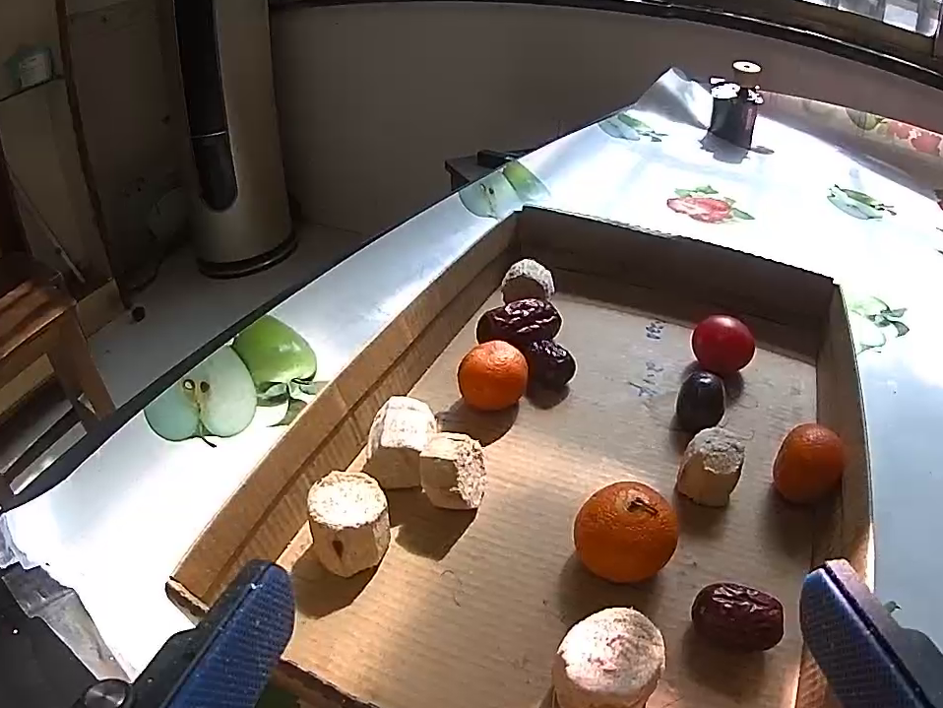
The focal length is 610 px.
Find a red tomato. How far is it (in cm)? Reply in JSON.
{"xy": [722, 343], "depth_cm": 28.4}
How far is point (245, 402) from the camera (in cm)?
25.5
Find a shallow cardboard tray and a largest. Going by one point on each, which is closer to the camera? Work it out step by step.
Shallow cardboard tray: at (842, 393), depth ≈ 26.0 cm
Largest: at (625, 531), depth ≈ 18.9 cm
Compare the depths: 18.9 < 26.0
Answer: largest
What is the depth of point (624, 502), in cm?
19.4
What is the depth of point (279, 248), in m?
1.862
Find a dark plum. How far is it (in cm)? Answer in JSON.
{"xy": [699, 398], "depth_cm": 25.5}
